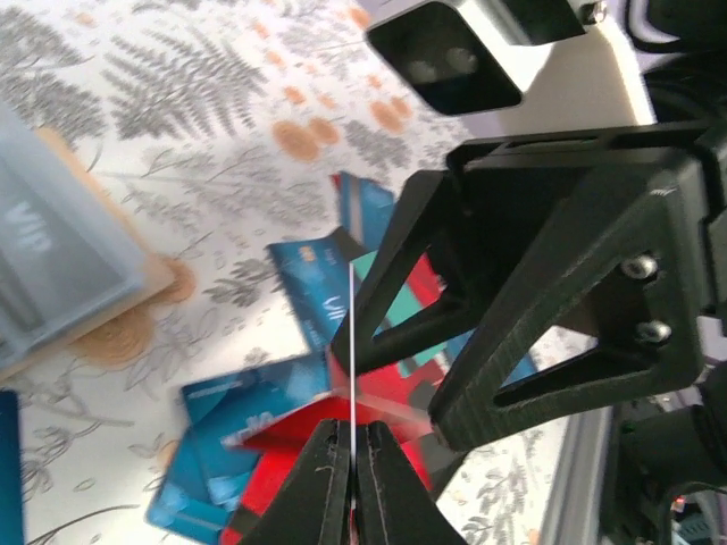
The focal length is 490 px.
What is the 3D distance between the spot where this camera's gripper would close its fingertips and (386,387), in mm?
209

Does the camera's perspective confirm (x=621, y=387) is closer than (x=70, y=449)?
Yes

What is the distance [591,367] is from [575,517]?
0.27 meters

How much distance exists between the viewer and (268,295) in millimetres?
287

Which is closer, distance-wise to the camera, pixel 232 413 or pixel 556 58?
pixel 556 58

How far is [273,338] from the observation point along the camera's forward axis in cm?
27.4

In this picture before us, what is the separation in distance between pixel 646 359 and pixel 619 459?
321mm

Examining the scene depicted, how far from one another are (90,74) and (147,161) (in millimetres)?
68

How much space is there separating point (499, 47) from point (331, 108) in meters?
0.32

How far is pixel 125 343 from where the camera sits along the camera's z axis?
0.22 metres

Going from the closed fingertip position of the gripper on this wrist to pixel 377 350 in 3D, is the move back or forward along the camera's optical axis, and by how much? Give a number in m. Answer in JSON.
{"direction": "forward", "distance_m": 0.075}

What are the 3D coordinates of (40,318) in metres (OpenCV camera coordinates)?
(-0.130, 0.019, 0.192)

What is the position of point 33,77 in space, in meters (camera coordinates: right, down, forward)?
(-0.183, -0.108, 0.263)

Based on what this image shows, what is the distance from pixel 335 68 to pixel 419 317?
37.2 centimetres

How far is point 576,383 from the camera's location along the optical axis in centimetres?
13.5

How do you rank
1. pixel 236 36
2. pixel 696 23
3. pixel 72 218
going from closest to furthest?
pixel 696 23 → pixel 72 218 → pixel 236 36

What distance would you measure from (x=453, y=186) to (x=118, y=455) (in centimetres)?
17.1

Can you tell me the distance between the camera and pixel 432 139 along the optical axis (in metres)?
0.53

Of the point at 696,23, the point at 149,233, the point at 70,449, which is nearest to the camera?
the point at 696,23

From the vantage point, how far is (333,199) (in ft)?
1.23

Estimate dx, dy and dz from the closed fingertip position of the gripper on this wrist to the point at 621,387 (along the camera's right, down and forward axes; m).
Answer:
(0.072, -0.003, 0.041)

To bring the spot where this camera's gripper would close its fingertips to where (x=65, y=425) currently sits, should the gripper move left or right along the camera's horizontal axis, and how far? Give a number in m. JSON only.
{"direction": "left", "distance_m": 0.117}

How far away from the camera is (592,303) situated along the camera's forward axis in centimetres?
14.5

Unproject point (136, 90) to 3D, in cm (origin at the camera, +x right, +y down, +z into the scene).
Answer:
(-14.4, -11.6, 30.5)

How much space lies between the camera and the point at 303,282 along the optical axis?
0.31 meters

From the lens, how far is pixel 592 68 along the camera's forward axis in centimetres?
14.2

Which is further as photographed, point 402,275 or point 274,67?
point 274,67
